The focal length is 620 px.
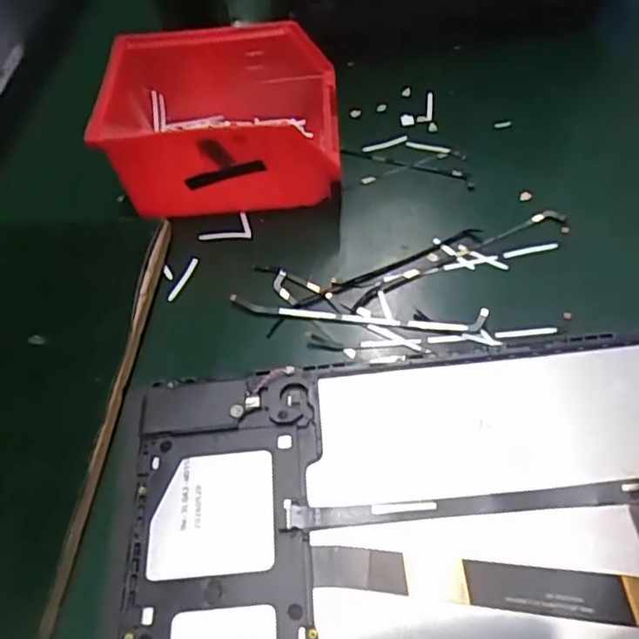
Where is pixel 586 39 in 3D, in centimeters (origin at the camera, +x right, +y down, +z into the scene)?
(21.7, -22.8, 50.5)

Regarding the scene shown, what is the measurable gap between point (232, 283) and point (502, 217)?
17.0 centimetres

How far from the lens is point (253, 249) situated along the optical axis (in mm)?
390

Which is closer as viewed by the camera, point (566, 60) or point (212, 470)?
point (212, 470)

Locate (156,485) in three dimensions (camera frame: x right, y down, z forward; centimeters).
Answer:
(-5.7, 5.8, 21.8)

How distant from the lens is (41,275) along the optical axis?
37.3 centimetres

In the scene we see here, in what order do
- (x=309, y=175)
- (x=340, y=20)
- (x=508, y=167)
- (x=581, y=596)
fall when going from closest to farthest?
1. (x=581, y=596)
2. (x=309, y=175)
3. (x=508, y=167)
4. (x=340, y=20)

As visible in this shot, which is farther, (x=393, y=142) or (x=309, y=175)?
(x=393, y=142)

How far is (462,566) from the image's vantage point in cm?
19.3

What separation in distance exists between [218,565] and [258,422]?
2.01 inches

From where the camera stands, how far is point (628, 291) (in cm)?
35.3

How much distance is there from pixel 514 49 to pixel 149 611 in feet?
1.57

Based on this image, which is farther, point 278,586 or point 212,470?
point 212,470

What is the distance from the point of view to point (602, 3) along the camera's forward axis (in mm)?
497

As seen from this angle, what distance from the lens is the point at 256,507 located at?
0.686ft

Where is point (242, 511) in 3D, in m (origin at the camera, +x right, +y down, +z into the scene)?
(-0.026, 0.065, 0.209)

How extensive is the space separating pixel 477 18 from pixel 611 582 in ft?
1.40

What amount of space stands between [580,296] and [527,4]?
0.836 ft

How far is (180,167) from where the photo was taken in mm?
370

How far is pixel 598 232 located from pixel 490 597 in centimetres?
25.8

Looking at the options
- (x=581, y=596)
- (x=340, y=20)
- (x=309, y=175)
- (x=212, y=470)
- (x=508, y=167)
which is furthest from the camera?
(x=340, y=20)

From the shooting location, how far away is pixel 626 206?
15.22 inches

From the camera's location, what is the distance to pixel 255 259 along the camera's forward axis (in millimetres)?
384
